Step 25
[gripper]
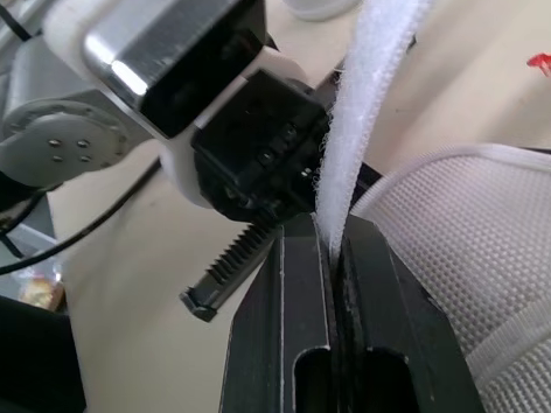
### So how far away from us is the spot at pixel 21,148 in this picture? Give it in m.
approximately 0.207 m

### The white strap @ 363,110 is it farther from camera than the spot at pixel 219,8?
no

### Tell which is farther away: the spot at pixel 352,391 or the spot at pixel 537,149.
the spot at pixel 537,149

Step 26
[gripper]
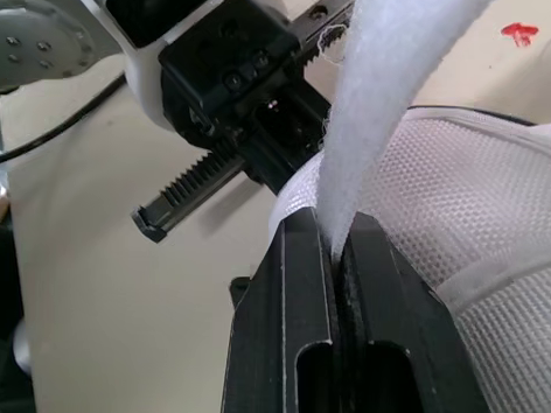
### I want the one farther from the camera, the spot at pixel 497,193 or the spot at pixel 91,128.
the spot at pixel 91,128

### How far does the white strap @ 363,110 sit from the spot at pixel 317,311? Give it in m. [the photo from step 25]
approximately 0.031 m

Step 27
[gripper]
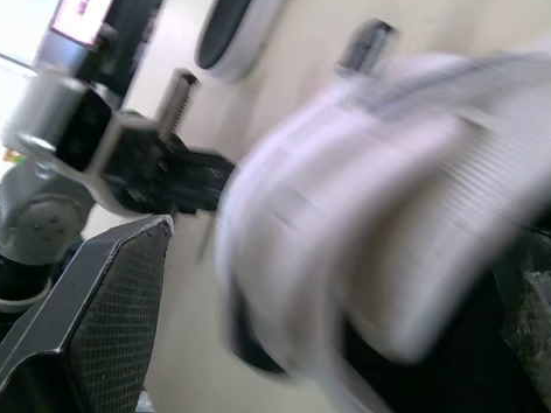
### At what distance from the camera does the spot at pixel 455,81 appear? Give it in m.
approximately 0.096 m

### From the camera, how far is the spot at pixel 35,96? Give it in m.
approximately 0.226 m

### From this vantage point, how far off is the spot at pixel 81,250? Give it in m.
approximately 0.077 m

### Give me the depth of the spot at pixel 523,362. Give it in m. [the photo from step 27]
approximately 0.084 m

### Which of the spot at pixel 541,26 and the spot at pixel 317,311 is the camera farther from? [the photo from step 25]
the spot at pixel 541,26

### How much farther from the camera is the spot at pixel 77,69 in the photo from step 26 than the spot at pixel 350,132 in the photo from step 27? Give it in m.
0.112 m

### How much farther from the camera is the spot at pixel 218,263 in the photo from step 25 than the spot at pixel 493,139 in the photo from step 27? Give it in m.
0.088 m

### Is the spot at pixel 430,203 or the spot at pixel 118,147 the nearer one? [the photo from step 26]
the spot at pixel 430,203

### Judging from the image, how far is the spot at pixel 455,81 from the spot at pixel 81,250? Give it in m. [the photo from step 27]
approximately 0.081 m

